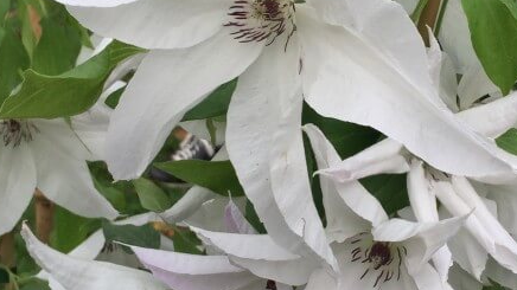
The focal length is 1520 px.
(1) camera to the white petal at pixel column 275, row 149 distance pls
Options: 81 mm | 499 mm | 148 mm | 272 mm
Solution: 499 mm
